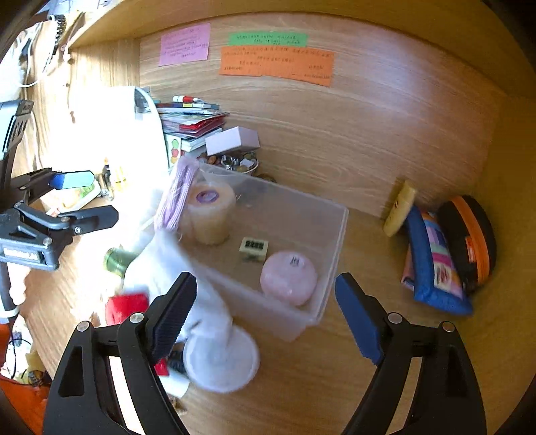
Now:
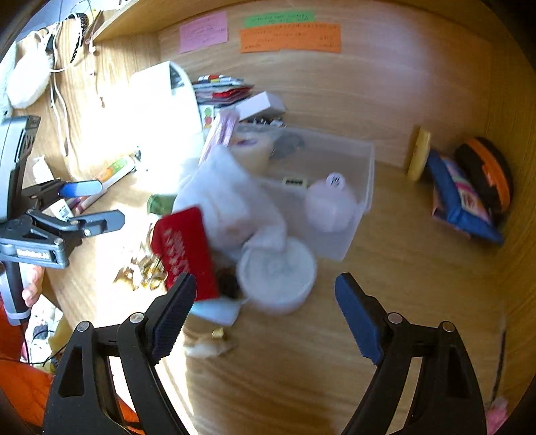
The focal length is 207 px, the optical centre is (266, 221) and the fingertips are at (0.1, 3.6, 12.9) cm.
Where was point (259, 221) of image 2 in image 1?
[204, 316]
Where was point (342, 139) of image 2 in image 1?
[314, 197]
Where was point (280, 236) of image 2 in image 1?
[225, 330]
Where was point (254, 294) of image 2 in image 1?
[199, 381]
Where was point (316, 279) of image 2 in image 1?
[260, 367]
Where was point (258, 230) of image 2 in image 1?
[203, 320]
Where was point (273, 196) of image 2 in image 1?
[219, 290]
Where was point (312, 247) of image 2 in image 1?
[257, 337]
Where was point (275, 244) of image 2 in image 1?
[219, 337]
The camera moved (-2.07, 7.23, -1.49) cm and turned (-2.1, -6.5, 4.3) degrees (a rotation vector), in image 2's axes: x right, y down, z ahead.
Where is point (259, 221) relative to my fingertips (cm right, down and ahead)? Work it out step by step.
Match in image 1: (204, 316)
Lens distortion: too large to triangulate
Estimated depth ≈ 16.8 cm
Right of the camera = (x − centre x) × depth ÷ focal length = (259 − 266) × 16.8 ÷ 207 = -0.6 cm
Down from the camera = (y − centre y) × depth ÷ focal length = (221 − 221) × 16.8 ÷ 207 = 0.0 cm
Offset = (right, down, depth) − fingertips = (-0.6, 0.0, 16.8) − (0.1, 3.6, 12.9) = (-0.7, -3.6, 3.9) cm
Between the fingers? no
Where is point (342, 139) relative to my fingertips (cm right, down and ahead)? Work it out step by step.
Match in image 1: (314, 197)
Lens distortion: too large to triangulate
Estimated depth ≈ 26.2 cm
Right of the camera ≈ 10.8 cm
Down from the camera ≈ -11.6 cm
Offset = (right, down, depth) − fingertips = (10.8, -11.6, 26.2) − (0.1, 3.6, 12.9) = (10.7, -15.2, 13.3) cm
Between the fingers? no
